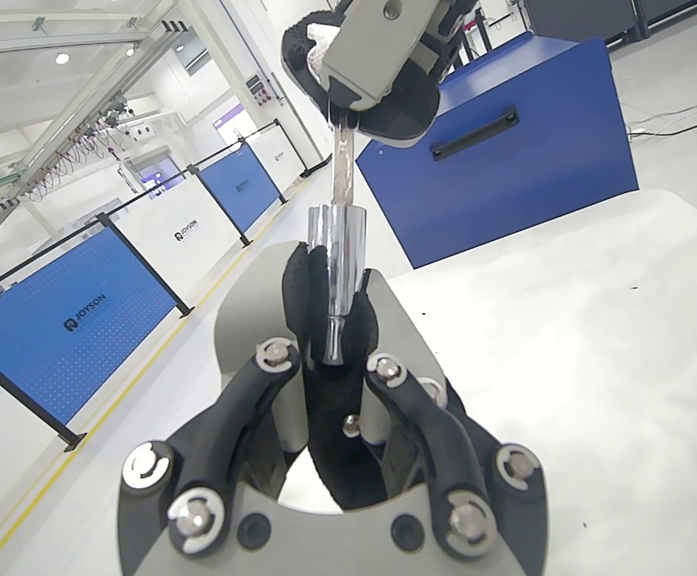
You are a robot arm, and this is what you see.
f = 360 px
I need to know which of point 242,40 and point 175,409 is farther from the camera.
[a] point 242,40 [b] point 175,409

[a]

What is the Euclidean distance between point 139,335 and point 414,304?
[a] 3.23m [b] 1.72m

[a]

How far is point 180,4 from me, looking through this camera?
[a] 8.61m [b] 4.14m [c] 37.18m [d] 17.89m

[b]

Pick the nearer of point 414,304 and point 62,526.
[a] point 414,304 [b] point 62,526

[a]

Along the viewing direction, how far away is point 139,335?
[a] 3.11m [b] 4.69m

[a]

How far is point 180,4 away from point 62,526?
[a] 1.51m [b] 5.38m [c] 2.85m [d] 0.80m

[b]

Camera distance of point 105,104?
[a] 3.20m [b] 4.78m [c] 1.44m [d] 2.15m

[b]

